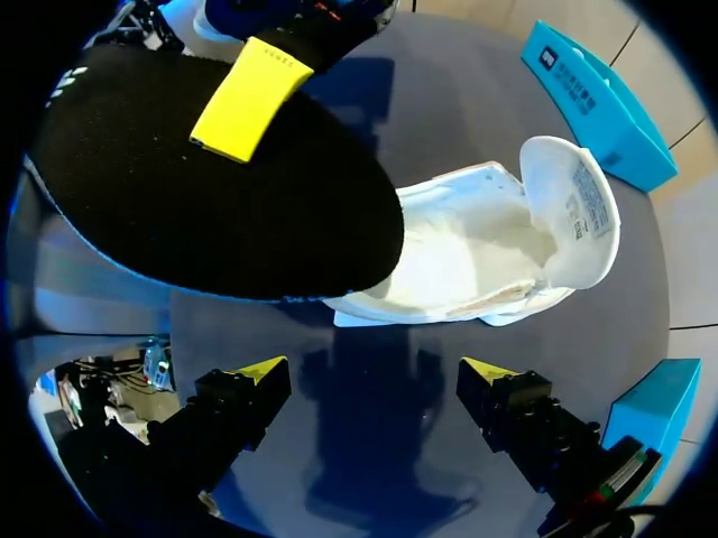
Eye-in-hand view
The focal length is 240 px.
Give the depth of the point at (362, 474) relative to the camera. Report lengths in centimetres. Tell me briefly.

The range from the camera to the point at (362, 474) is 18.9 centimetres.

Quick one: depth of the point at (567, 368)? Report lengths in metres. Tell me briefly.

The camera is separated from the point at (567, 368) by 0.201 metres.

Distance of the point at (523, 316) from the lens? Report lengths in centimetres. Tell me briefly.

The point at (523, 316) lies at roughly 20.7 centimetres from the camera.

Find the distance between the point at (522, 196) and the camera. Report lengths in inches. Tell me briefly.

The point at (522, 196) has a depth from the camera of 5.1 inches.

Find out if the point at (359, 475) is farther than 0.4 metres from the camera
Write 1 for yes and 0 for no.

0

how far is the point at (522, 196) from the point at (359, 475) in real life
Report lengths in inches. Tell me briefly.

Taking depth into account, the point at (359, 475) and the point at (522, 196) are 11.8 inches apart.

